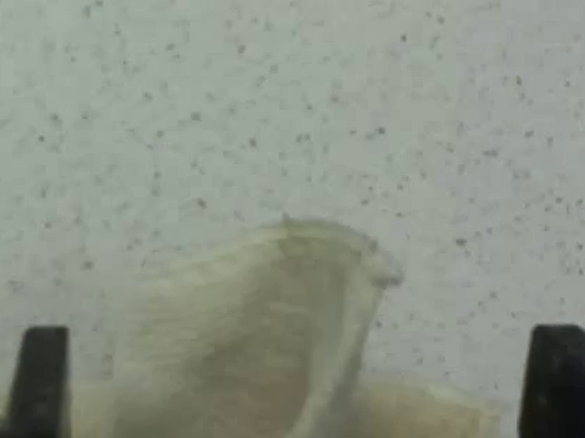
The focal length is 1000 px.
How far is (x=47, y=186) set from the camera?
0.226 m

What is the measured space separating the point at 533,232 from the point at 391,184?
3.9 cm

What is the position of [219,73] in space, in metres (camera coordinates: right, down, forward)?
(-0.017, -0.034, 0.235)

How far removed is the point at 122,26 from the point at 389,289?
0.300 ft

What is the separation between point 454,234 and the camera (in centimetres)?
25.8

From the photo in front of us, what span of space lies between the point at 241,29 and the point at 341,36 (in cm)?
2.4

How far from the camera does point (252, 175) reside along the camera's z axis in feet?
0.790

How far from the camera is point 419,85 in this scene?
25.1 cm

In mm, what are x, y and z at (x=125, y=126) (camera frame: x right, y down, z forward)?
(-39, -21, 230)

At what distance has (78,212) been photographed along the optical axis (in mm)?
229

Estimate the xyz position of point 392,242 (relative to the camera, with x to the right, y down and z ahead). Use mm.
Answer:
(23, 6, 254)

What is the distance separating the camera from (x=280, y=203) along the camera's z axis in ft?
0.800

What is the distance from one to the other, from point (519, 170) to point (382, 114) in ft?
0.125

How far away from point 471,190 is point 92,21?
0.102 metres

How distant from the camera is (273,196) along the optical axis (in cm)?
24.3

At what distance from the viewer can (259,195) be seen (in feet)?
0.794

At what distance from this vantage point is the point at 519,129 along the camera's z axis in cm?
26.0

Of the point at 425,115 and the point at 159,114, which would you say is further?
the point at 425,115
